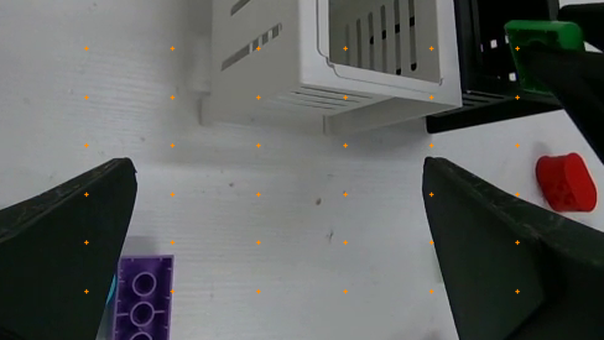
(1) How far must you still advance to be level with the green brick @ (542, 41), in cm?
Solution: ~11.3 centimeters
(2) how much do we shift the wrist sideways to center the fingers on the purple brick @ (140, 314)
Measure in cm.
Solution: 8.2 centimeters left
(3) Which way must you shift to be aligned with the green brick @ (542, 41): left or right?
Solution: right
